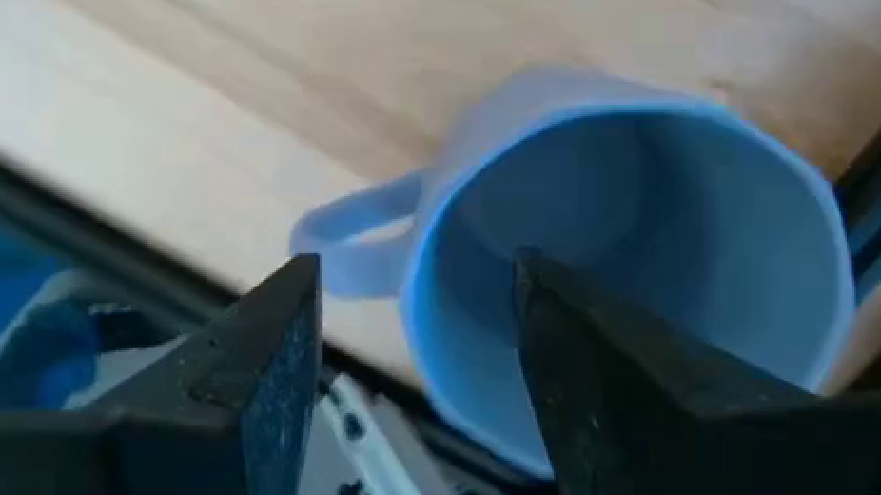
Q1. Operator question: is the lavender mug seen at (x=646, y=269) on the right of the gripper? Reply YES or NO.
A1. YES.

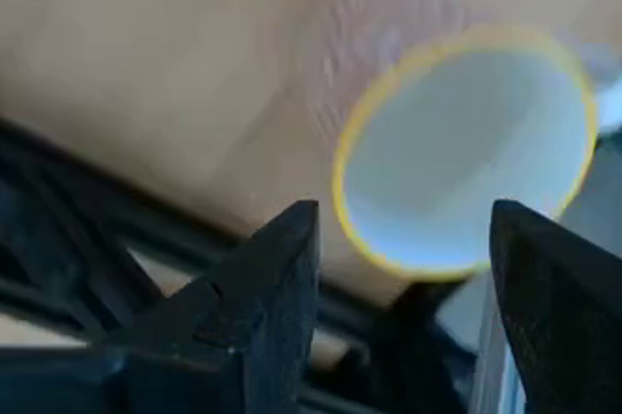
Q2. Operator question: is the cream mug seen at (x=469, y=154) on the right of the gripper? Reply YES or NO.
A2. YES.

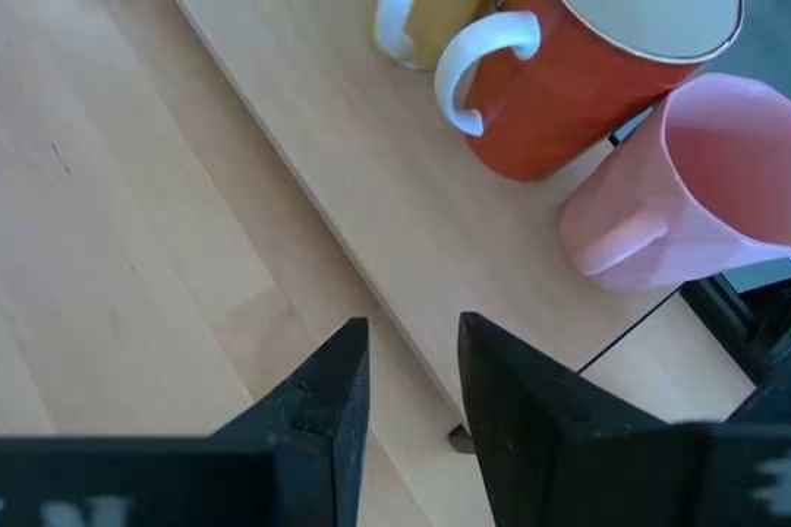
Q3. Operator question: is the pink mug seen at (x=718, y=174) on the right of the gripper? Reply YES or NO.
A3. YES.

